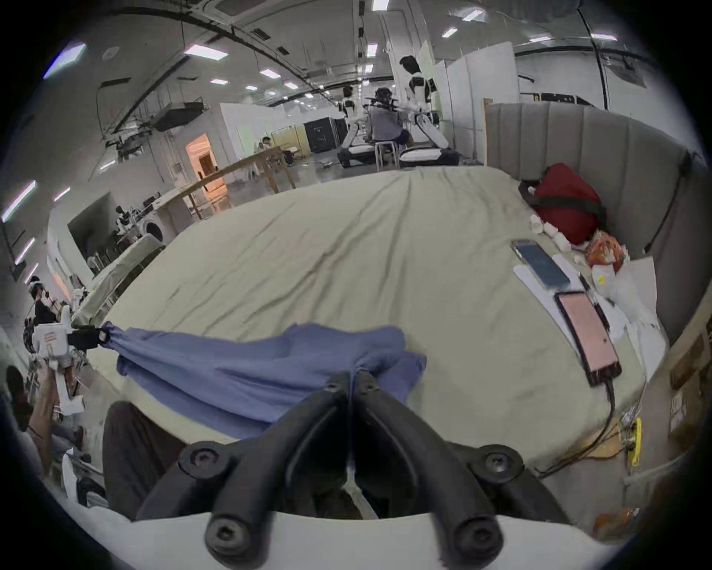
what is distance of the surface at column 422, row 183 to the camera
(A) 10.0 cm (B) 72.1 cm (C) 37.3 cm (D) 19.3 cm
B

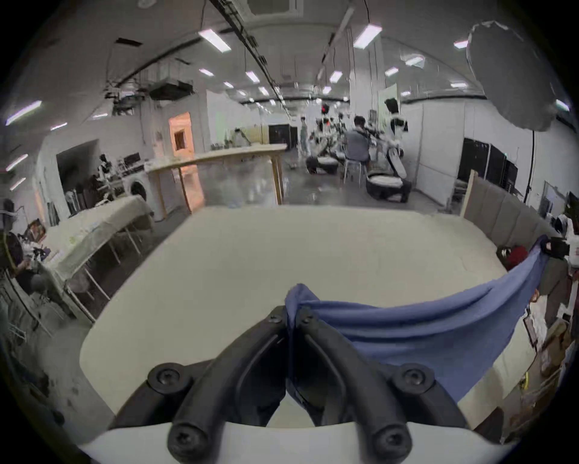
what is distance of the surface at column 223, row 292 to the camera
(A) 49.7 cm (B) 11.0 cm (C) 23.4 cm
A

